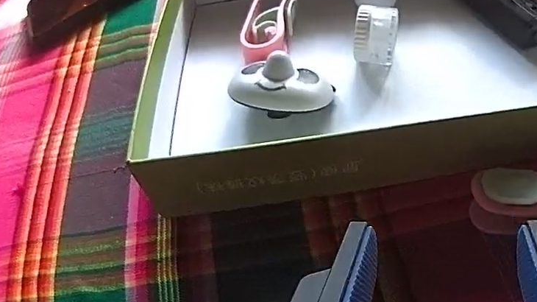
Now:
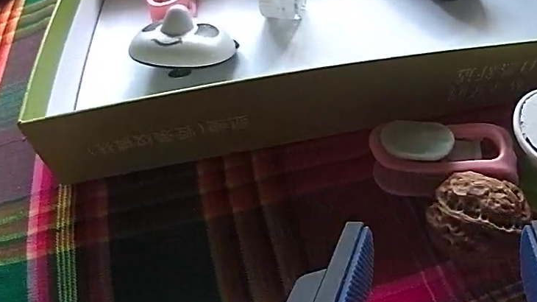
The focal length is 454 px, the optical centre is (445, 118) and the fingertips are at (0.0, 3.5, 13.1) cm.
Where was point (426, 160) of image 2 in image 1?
[521, 205]
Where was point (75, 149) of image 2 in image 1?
[183, 186]
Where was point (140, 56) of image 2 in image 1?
[241, 98]
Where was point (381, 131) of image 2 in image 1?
[481, 178]
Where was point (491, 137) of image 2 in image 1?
out of view
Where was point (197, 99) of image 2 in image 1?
[312, 147]
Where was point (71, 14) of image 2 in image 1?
[164, 52]
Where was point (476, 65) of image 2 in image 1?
out of view
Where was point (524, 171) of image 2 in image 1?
out of view
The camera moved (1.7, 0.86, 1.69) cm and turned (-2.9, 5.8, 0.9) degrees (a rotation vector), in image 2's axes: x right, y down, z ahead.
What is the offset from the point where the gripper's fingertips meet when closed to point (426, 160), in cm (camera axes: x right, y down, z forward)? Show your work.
Same point in image 1: (521, 205)
Lens distortion: small
Corrected for the turn = (521, 205) rotated by (2.9, -5.8, -0.9) degrees = (475, 180)
Parallax in x = 475 - 426 = 49 px
Pixels from centre = 475 - 445 = 30 px
Depth = (focal length × move right - pixels from centre × move ahead) / parallax = (454 × 1.7 - 30 × 1.69) / 49 = (771.8 - 50.7) / 49 = 721.1 / 49 = 14.7 cm
Right of the camera = (x - centre x) × depth / focal length = (426 - 445) × 14.7 / 454 = -0.6 cm
Down from the camera = (y - centre y) × depth / focal length = (160 - 118) × 14.7 / 454 = 1.4 cm
From the fingertips = (right, down, depth) - fingertips = (-0.6, 1.4, 14.7) - (0.0, 3.5, 13.1) = (-0.6, -2.1, 1.6) cm
Between the fingers? no
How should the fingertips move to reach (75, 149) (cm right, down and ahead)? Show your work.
Same point in image 1: (183, 186)
Lens distortion: too large to triangulate
Depth by eye ≈ 11.1 cm
Right of the camera ≈ -12.0 cm
Down from the camera ≈ 1.0 cm
From the fingertips = (right, down, depth) - fingertips = (-12.0, 1.0, 11.1) - (0.0, 3.5, 13.1) = (-12.0, -2.5, -2.0) cm
Between the fingers? no
